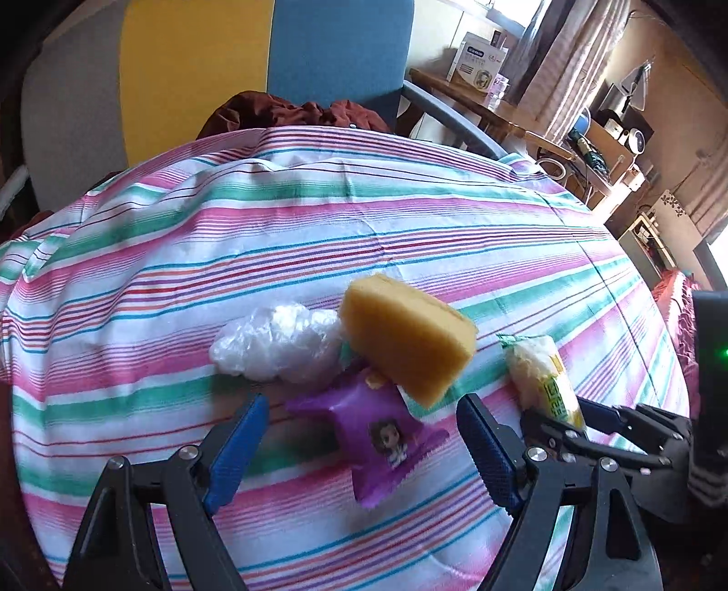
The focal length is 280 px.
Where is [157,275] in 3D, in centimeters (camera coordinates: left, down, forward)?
(12.7, -2.7, 13.9)

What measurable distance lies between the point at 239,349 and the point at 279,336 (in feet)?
0.061

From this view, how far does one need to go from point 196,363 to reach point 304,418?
6.6 centimetres

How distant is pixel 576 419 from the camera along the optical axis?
136 millimetres

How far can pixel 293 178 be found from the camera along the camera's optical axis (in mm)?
193

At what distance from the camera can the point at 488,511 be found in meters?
0.124

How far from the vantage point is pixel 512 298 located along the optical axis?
21.2cm

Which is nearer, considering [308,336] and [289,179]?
[308,336]

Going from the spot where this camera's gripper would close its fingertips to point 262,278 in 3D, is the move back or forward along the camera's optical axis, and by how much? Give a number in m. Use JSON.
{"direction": "forward", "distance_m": 0.037}

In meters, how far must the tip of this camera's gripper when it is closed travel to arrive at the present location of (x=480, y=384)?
0.085

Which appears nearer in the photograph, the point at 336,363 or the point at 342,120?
the point at 336,363

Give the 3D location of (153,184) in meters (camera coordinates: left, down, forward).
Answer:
(0.180, -0.115, 0.170)

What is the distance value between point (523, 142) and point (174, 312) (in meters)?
0.992

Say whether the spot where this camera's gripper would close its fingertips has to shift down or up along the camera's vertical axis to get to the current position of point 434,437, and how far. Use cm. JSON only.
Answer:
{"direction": "down", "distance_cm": 2.3}

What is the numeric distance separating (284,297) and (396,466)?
0.373 ft

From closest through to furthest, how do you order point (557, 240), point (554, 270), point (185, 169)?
point (185, 169)
point (554, 270)
point (557, 240)

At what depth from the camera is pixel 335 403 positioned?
114 mm

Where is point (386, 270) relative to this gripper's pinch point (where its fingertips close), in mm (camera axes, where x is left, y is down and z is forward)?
(-17, -68, 63)

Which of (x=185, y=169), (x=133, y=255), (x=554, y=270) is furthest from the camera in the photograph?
(x=554, y=270)

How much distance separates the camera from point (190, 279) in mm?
153

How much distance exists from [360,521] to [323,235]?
0.184m

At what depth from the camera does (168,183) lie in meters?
0.175

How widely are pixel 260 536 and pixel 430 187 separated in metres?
0.315

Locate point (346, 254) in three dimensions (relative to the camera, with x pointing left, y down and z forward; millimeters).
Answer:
(11, -44, 192)

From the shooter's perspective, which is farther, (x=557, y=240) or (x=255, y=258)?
(x=557, y=240)

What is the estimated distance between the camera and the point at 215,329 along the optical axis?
0.469ft

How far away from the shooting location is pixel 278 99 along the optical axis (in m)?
0.343
